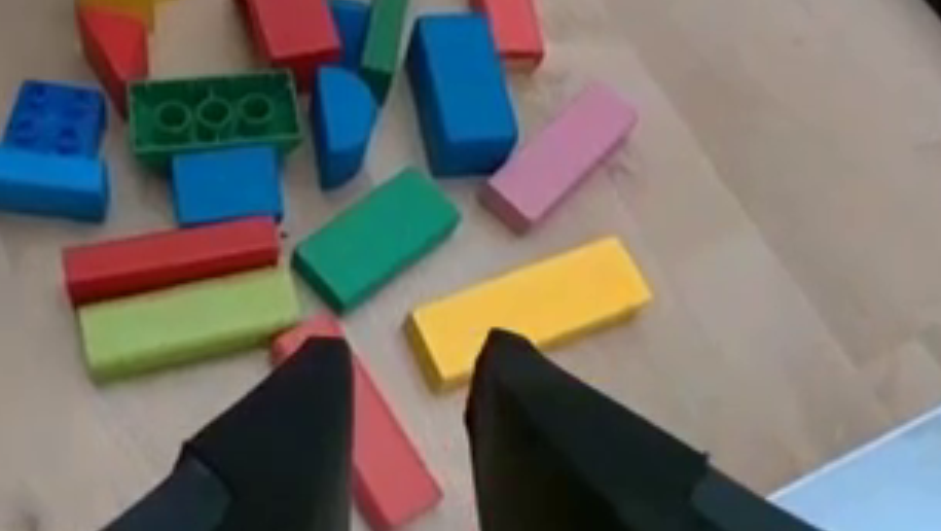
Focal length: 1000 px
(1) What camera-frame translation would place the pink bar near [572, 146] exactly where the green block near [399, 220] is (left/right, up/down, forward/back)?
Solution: 72 mm left; 29 mm down; 25 mm back
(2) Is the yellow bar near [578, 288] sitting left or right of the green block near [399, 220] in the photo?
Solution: right
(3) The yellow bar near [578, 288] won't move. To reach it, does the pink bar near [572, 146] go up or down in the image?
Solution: down
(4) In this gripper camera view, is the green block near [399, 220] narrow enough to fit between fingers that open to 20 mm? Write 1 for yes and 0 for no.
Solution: 0
